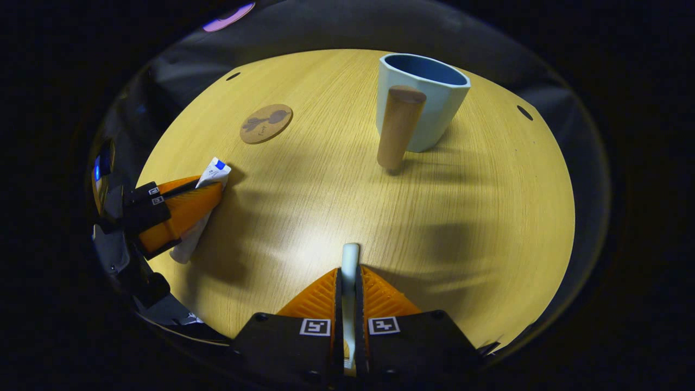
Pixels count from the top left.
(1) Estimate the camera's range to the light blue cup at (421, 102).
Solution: I'd estimate 7.4 cm.
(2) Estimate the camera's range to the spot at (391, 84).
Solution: I'd estimate 10.4 cm.
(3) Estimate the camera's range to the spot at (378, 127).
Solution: I'd estimate 17.8 cm.
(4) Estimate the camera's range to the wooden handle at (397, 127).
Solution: I'd estimate 9.7 cm.
